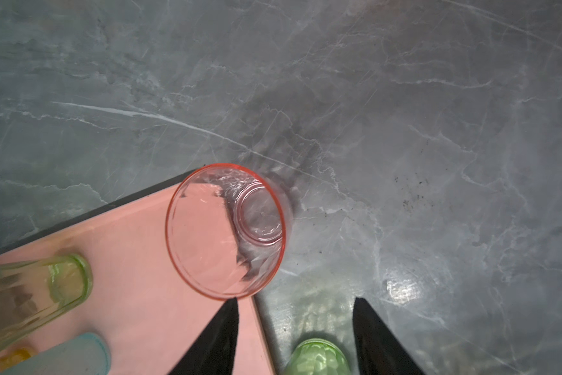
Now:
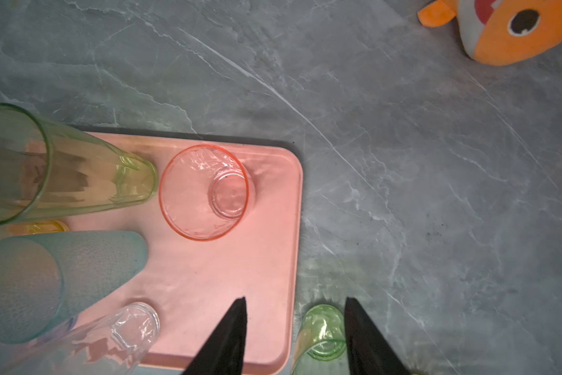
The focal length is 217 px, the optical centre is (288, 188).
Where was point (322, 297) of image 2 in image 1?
[303, 331]
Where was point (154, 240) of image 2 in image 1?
[110, 333]
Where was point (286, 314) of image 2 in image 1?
[268, 366]
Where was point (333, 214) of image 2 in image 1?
[279, 228]
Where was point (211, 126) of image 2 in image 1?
[118, 188]
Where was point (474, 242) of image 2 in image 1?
[475, 187]
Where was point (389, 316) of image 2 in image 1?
[393, 327]
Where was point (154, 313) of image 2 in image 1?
out of view
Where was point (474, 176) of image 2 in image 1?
[440, 98]
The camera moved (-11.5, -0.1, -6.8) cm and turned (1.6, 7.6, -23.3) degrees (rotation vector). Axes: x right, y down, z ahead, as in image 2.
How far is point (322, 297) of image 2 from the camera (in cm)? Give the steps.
Same point in image 1: (303, 331)
Lens distortion: small, but non-square pixels can throw off triangulation
Depth ~ 28.4 cm
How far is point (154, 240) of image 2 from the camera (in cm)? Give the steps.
Same point in image 1: (110, 333)
Lens distortion: small, but non-square pixels can throw off triangulation
Depth ~ 29.1 cm
